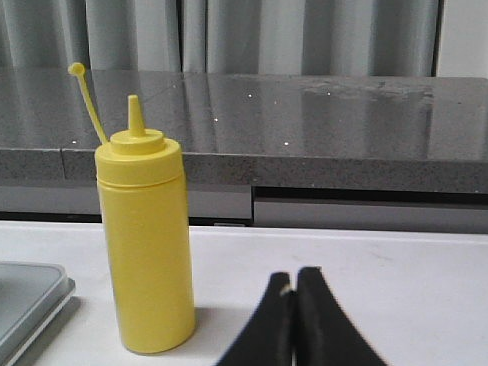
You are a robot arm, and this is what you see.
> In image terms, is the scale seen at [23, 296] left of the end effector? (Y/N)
Y
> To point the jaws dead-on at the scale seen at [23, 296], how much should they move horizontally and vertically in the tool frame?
left 0.225 m; down 0.165 m
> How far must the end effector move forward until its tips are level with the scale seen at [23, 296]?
0.243 m
